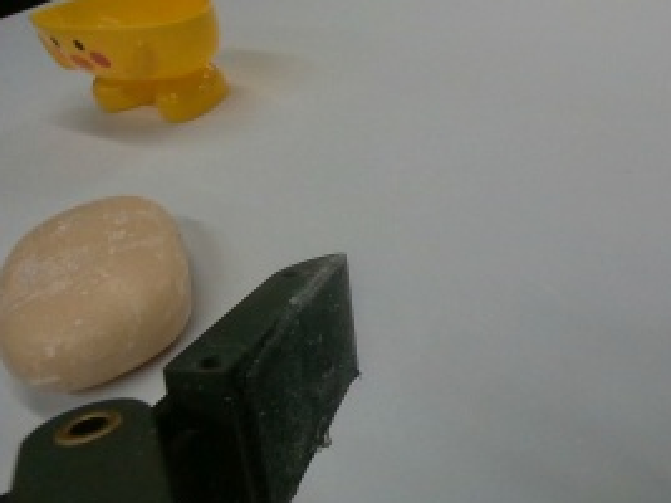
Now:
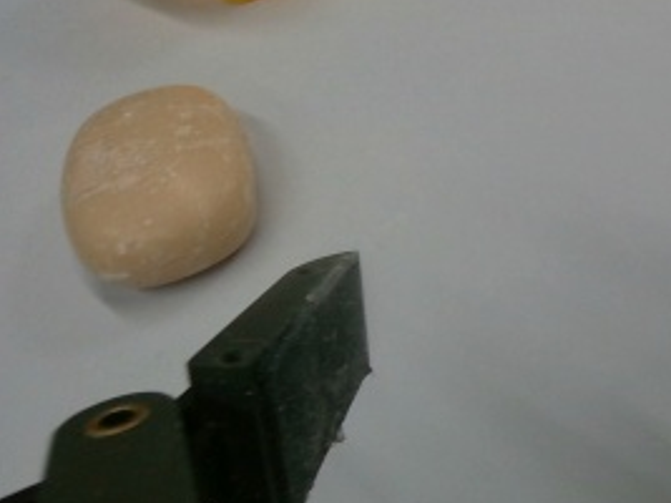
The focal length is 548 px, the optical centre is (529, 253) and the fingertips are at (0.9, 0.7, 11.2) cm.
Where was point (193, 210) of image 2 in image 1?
[125, 306]
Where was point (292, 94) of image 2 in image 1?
[230, 195]
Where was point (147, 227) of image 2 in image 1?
[77, 328]
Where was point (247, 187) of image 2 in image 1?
[181, 280]
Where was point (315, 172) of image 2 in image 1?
[251, 262]
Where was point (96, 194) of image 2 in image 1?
[27, 303]
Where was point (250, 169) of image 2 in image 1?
[184, 264]
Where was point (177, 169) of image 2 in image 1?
[109, 270]
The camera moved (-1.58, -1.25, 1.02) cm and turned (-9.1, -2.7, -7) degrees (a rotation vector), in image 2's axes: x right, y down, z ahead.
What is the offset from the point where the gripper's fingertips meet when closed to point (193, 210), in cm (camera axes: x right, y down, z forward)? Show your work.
Match in image 1: (125, 306)
Lens distortion: small
Corrected for the turn = (125, 306) rotated by (9.1, 2.7, 7) degrees = (164, 172)
Shift in y = 172 - 210 = -38 px
Pixels from centre = 172 - 253 = -81 px
Depth = (focal length · move down - pixels from centre · move ahead) / shift = (548 · (-1.25) - (-81) · 1.02) / (-38) = (-685 - (-82.62)) / (-38) = -602.38 / (-38) = 15.9 cm
Right of the camera = (x - centre x) · depth / focal length = (193 - 529) · 15.9 / 548 = -9.7 cm
Down from the camera = (y - centre y) · depth / focal length = (210 - 253) · 15.9 / 548 = -1.2 cm
Offset = (right, down, depth) - fingertips = (-9.7, -1.2, 15.9) - (0.9, 0.7, 11.2) = (-10.6, -1.9, 4.7) cm
If I closed now, would that point be between the fingertips? no
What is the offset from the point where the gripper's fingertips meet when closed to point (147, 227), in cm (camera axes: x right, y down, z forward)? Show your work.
Match in image 1: (77, 328)
Lens distortion: small
Corrected for the turn = (77, 328) rotated by (9.1, 2.7, 7) degrees = (119, 188)
Shift in y = 188 - 227 = -39 px
Pixels from centre = 188 - 253 = -65 px
Depth = (focal length · move down - pixels from centre · move ahead) / shift = (548 · (-1.25) - (-65) · 1.02) / (-39) = (-685 - (-66.3)) / (-39) = -618.7 / (-39) = 15.9 cm
Right of the camera = (x - centre x) · depth / focal length = (147 - 529) · 15.9 / 548 = -11.1 cm
Down from the camera = (y - centre y) · depth / focal length = (227 - 253) · 15.9 / 548 = -0.8 cm
Offset = (right, down, depth) - fingertips = (-11.1, -0.8, 15.9) - (0.9, 0.7, 11.2) = (-12.0, -1.5, 4.7) cm
If I closed now, would that point be between the fingertips? no
